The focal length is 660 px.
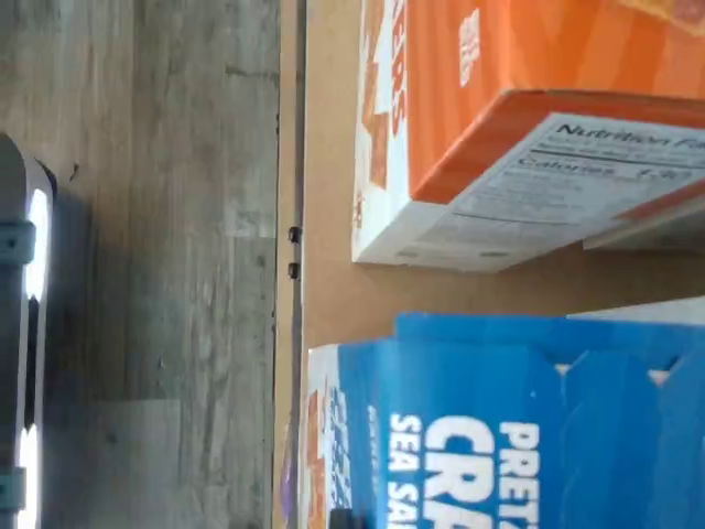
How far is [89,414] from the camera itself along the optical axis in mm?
962

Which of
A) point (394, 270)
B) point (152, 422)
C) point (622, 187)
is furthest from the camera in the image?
point (152, 422)

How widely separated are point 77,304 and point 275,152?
375 mm

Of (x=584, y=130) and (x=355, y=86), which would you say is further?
(x=355, y=86)

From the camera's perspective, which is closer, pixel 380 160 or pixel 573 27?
pixel 573 27

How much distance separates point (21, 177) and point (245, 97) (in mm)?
455

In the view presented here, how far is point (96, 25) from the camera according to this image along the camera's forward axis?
1.040 meters

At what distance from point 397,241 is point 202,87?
0.883m

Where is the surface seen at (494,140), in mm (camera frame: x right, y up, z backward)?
(28, 29, -140)

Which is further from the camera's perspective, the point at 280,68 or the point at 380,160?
the point at 280,68

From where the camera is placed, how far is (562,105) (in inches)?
4.75

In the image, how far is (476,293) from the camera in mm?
327

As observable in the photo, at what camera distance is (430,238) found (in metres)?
0.247

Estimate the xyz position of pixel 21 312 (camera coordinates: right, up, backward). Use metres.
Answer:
(-0.338, -0.036, -0.664)

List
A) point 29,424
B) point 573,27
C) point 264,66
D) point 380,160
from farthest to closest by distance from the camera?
point 264,66
point 29,424
point 380,160
point 573,27

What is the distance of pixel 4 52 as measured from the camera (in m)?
1.013

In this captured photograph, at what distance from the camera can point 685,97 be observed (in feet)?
0.384

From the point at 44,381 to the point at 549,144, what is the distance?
0.975 metres

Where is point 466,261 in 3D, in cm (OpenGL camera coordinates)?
(4.7, 0.7, -29.4)

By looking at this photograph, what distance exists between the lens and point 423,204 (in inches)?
7.76

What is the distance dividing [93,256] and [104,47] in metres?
0.327

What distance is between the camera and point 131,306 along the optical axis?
3.251ft

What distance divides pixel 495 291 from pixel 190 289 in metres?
0.752
